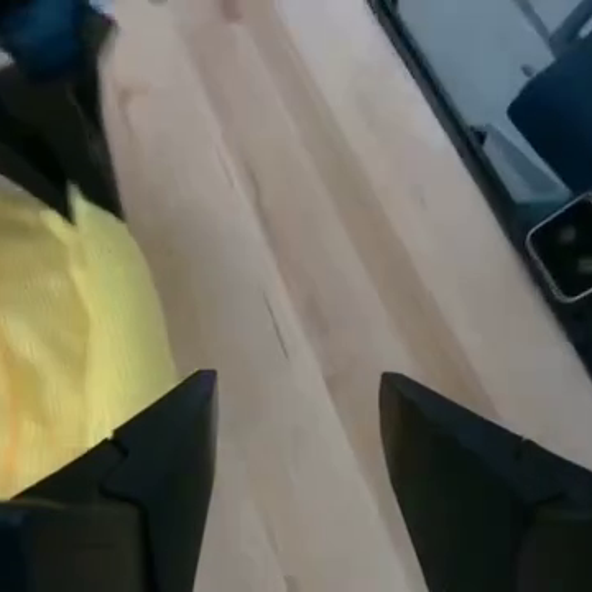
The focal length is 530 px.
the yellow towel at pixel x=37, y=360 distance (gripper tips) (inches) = 5.3
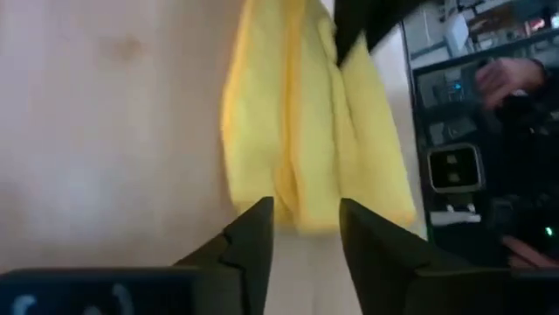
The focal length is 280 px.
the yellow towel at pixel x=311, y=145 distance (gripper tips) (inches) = 2.4
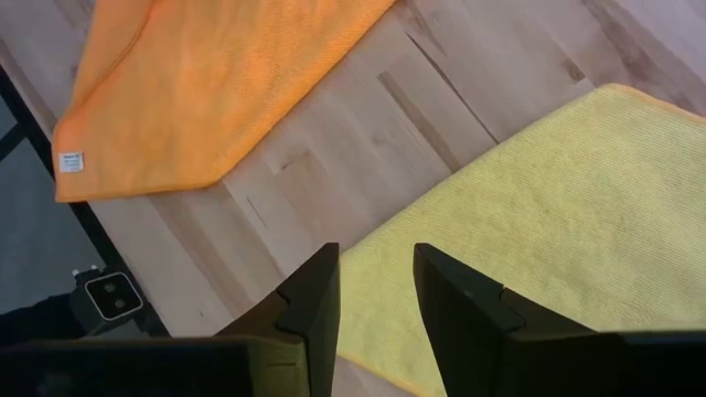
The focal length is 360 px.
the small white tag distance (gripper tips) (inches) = 16.7
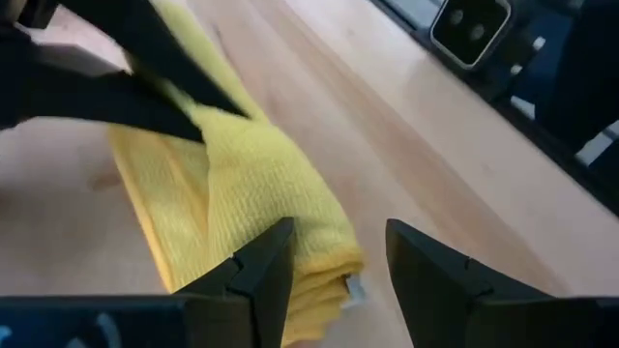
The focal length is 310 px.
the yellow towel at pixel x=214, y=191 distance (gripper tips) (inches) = 1.9
